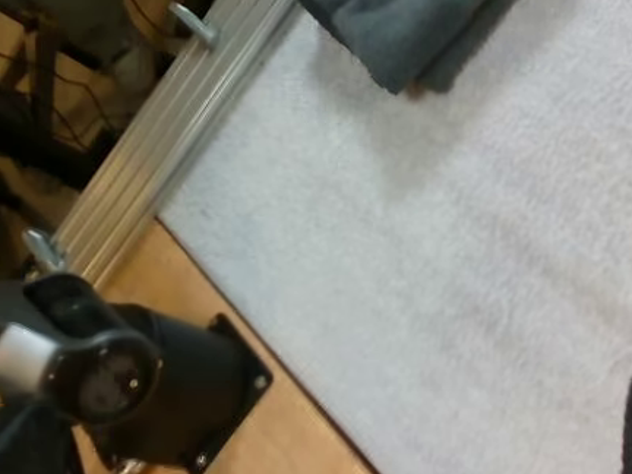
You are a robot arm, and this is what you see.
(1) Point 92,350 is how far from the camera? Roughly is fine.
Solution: Approximately 46 cm
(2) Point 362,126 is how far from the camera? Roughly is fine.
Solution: Approximately 61 cm
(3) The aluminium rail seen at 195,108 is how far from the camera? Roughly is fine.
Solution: Approximately 75 cm
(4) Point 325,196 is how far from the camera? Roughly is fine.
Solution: Approximately 62 cm
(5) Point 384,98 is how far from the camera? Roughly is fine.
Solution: Approximately 61 cm
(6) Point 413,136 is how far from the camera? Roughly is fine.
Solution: Approximately 58 cm
